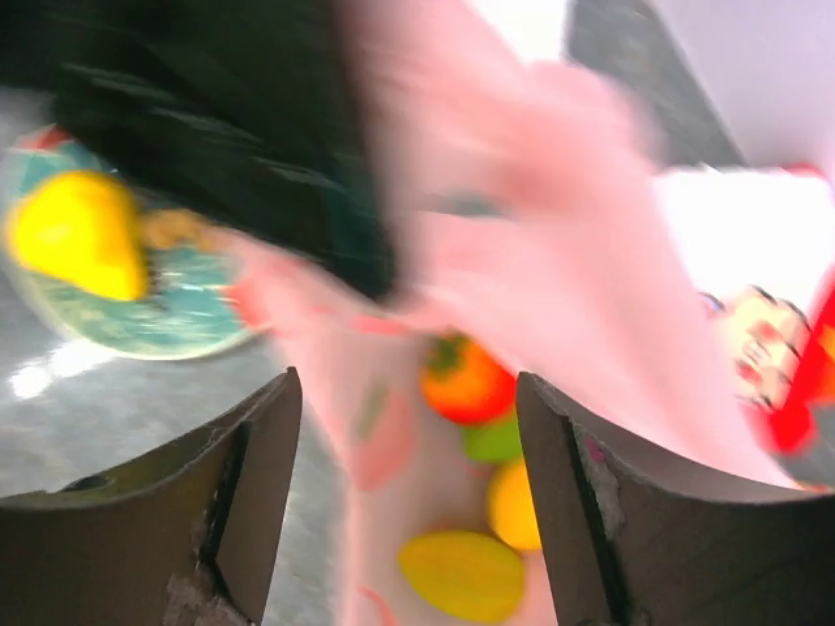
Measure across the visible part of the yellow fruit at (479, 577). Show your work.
Actual size: about 8.7 cm
Edge pixels: (406, 577), (523, 577)
Size in the image = 523 - 406 = 117 px
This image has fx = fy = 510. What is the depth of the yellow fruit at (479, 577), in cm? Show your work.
Distance from the camera = focal length * actual size / size in the image = 510 * 8.7 / 117 = 37.9 cm
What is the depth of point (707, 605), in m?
0.058
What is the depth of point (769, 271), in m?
0.410
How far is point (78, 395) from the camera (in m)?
0.376
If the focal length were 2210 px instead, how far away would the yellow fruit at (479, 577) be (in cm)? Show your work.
Distance from the camera = focal length * actual size / size in the image = 2210 * 8.7 / 117 = 164.3 cm
